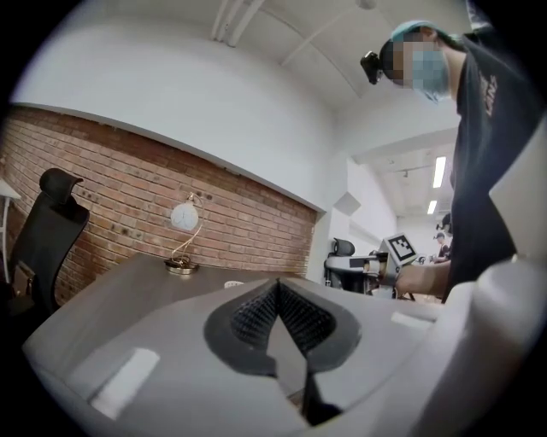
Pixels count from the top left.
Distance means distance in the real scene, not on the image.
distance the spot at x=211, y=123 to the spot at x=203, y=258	88 cm
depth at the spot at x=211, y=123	67 cm
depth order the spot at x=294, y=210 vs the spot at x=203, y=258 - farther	The spot at x=294, y=210
